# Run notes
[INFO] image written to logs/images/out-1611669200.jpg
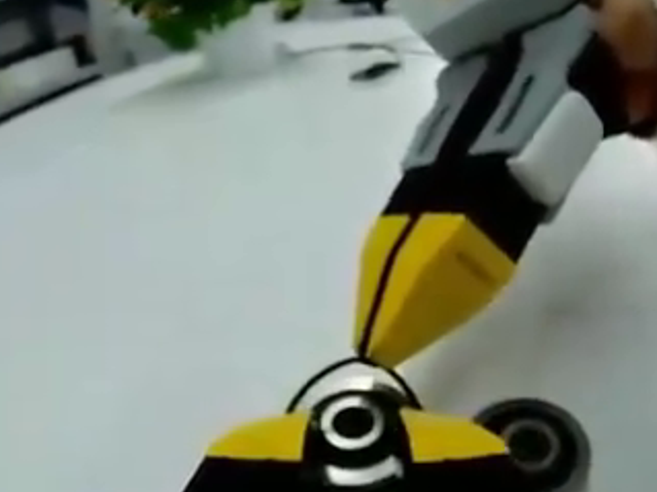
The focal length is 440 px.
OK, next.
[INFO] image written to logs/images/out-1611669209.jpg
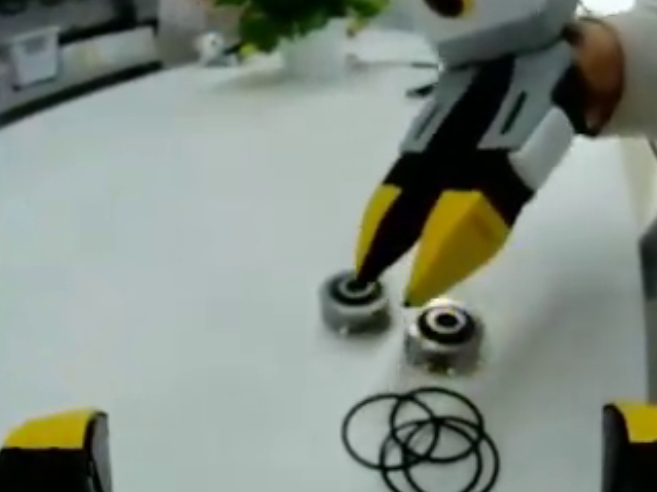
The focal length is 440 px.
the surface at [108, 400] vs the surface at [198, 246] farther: surface at [198, 246]
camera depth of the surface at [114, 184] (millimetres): 452
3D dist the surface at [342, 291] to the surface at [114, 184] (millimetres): 337
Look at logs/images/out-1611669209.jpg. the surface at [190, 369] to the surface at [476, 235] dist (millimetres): 164
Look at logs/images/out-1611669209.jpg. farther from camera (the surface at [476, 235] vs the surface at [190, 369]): surface at [190, 369]
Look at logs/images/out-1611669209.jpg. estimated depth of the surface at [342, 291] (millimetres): 245
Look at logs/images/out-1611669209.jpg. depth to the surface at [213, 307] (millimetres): 270
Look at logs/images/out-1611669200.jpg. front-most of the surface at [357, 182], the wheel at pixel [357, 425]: wheel at pixel [357, 425]
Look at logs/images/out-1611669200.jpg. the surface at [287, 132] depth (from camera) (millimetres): 418
